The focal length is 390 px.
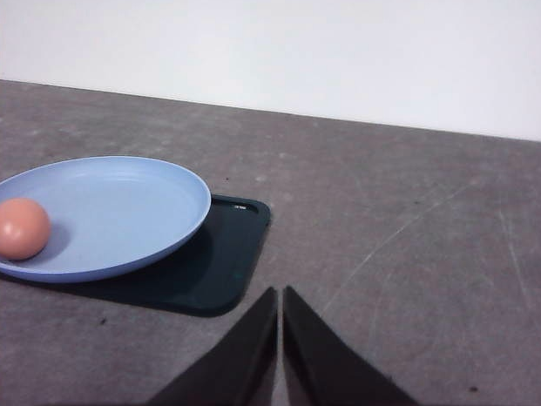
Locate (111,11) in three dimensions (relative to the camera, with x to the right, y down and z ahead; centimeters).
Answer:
(-27.7, -33.5, 70.0)

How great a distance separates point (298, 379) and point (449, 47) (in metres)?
0.690

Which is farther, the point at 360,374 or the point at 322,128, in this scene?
the point at 322,128

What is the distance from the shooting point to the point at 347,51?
0.671 metres

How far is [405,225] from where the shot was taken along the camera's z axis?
417mm

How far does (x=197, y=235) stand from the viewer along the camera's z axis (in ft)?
1.211

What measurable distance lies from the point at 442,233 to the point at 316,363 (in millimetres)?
373

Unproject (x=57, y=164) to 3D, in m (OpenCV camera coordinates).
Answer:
(-0.219, -0.040, 0.414)

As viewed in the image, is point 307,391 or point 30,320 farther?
point 30,320

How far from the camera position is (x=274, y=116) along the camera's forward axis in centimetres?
71.7

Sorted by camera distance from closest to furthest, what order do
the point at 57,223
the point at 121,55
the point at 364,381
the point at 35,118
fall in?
1. the point at 364,381
2. the point at 57,223
3. the point at 35,118
4. the point at 121,55

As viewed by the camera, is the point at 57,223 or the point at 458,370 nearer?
the point at 458,370

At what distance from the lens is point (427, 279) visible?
343 mm

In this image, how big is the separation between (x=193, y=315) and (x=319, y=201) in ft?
0.703

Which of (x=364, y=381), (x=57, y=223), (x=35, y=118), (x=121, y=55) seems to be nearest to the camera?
(x=364, y=381)

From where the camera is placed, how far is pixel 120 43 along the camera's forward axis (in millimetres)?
725

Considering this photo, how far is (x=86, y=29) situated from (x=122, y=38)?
67 millimetres

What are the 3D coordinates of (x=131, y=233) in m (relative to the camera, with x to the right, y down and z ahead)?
(-0.125, 0.027, 0.356)

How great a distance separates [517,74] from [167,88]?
0.611 metres

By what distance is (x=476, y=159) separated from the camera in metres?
0.595

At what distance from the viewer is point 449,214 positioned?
0.444m

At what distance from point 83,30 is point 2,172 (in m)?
0.384

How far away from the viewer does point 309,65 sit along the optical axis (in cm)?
69.1
